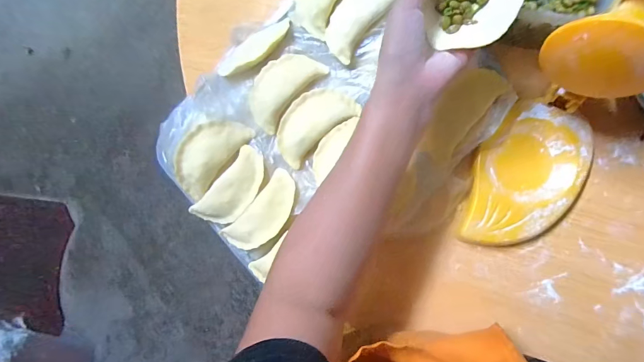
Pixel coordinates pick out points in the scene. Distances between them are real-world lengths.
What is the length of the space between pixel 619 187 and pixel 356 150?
31.3cm

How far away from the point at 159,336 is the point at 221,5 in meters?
1.253

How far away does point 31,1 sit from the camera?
1.508 metres

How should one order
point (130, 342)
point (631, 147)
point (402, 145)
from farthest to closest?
point (130, 342) > point (631, 147) > point (402, 145)

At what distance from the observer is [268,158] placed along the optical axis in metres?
0.453

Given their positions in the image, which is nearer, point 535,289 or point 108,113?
point 535,289

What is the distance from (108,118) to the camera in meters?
1.598

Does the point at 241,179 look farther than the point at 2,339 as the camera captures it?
No

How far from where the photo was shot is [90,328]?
4.497 ft

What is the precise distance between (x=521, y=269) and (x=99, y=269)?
146.2 centimetres

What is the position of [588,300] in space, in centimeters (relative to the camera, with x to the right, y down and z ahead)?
(30.0, 13.4, 37.1)

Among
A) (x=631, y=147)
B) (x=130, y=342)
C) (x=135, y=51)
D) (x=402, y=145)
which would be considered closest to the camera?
(x=402, y=145)

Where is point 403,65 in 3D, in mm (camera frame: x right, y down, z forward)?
(69, -97, 298)

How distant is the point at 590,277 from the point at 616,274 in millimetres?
27

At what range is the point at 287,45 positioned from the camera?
455 millimetres

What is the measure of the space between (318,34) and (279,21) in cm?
6.4

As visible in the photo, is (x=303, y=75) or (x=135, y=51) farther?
(x=135, y=51)

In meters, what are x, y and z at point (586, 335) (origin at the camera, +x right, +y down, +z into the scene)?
(0.293, 0.171, 0.365)

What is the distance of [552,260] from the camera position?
1.270 ft

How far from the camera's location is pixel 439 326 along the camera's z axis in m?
0.402

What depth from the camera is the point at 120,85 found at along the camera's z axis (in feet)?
5.219

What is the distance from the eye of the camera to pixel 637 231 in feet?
1.198

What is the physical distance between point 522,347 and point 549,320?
0.145 feet
